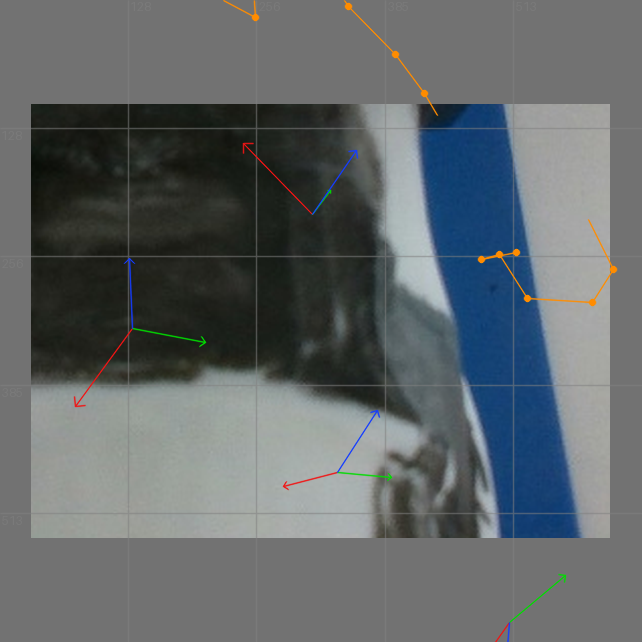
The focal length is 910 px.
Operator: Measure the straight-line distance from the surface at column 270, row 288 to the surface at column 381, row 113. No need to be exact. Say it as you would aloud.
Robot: Two centimetres.
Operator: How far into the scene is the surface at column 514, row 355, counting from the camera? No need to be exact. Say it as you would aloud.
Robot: Fourteen centimetres.
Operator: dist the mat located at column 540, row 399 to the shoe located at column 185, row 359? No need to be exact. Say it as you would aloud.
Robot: Eight centimetres.
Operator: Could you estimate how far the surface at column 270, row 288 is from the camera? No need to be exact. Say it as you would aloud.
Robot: Seven centimetres.
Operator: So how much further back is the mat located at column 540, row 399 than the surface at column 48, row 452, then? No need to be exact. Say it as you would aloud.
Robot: Seven centimetres.
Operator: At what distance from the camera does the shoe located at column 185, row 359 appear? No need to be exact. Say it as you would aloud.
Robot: Seven centimetres.
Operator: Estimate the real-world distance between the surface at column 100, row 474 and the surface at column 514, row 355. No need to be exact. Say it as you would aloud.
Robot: Eight centimetres.
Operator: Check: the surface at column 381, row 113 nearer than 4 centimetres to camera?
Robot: No.
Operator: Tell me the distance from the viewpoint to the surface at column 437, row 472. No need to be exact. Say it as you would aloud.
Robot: Seven centimetres.
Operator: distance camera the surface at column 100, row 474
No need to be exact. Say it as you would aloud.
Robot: Seven centimetres.
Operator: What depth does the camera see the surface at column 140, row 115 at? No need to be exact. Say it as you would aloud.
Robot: Seven centimetres.
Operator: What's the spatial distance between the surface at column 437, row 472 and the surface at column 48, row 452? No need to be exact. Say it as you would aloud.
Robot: Three centimetres.
